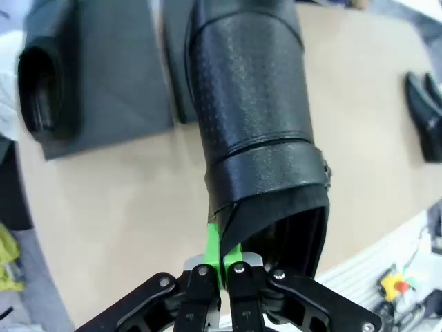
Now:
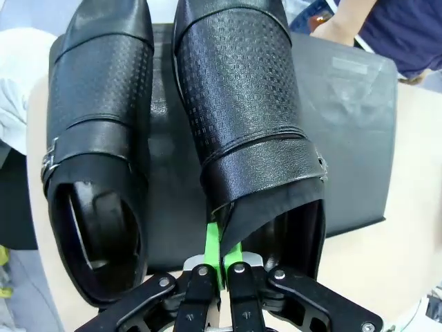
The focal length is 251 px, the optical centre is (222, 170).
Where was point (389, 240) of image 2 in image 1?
[341, 142]
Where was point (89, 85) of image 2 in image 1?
[44, 22]
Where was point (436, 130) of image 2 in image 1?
[380, 46]
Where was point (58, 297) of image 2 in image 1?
[34, 208]
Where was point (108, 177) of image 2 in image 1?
[44, 44]
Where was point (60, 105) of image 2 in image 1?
[30, 36]
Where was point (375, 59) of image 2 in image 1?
out of view
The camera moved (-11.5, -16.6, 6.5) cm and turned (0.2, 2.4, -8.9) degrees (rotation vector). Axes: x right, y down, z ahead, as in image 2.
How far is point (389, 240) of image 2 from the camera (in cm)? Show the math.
Match in image 1: (341, 142)
Lens distortion: too large to triangulate
Estimated depth ≈ 43.3 cm
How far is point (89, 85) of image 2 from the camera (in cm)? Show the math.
Match in image 1: (44, 22)
Lens distortion: too large to triangulate
Estimated depth ≈ 15.0 cm
